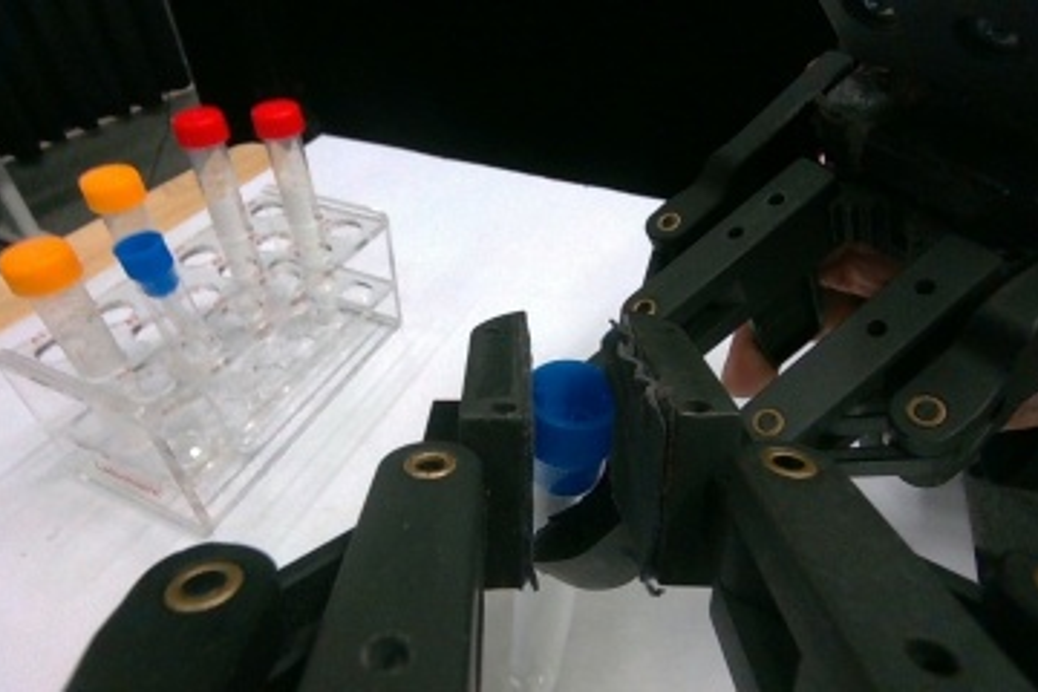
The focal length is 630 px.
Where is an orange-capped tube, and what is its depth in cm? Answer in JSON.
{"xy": [38, 266], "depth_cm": 19.8}
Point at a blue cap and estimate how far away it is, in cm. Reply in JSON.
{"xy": [575, 402], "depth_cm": 9.8}
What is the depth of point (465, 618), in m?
0.051
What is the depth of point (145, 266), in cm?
21.3
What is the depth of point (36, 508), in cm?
26.9
